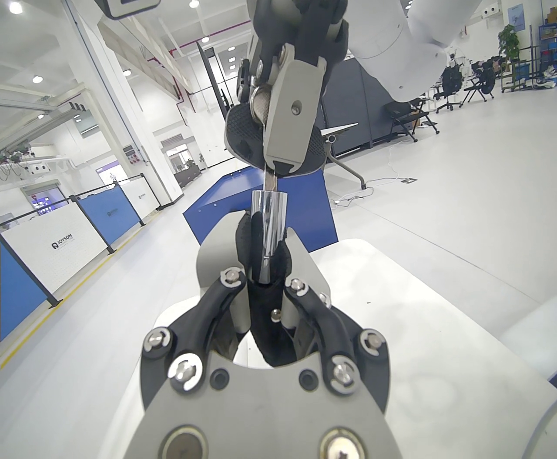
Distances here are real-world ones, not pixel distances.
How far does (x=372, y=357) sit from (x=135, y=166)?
6570mm

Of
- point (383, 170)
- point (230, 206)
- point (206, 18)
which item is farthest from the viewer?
point (206, 18)

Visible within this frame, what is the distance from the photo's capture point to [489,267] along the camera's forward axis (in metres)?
1.021

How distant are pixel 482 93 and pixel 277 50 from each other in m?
7.207

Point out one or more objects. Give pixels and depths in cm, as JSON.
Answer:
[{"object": "chrome cylinder", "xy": [270, 231], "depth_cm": 11.4}, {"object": "key blade", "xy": [270, 182], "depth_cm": 11.7}]

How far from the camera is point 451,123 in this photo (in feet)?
12.098

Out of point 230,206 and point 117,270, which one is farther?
point 117,270

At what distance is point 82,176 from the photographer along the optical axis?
5.089m

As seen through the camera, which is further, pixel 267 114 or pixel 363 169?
pixel 363 169

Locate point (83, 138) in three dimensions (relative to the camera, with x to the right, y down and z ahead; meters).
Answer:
(-4.630, -2.407, 4.998)

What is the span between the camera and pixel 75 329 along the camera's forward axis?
1.875 meters

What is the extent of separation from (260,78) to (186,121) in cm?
785.4

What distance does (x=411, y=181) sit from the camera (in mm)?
2217

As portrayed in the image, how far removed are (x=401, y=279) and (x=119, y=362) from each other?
1.704 metres

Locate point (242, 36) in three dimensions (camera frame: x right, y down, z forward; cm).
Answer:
(-68.3, -570.4, 572.1)

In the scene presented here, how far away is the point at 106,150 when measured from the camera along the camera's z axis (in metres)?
5.173

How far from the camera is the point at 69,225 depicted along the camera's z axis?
318.6cm

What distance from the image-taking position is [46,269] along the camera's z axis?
263.9 cm
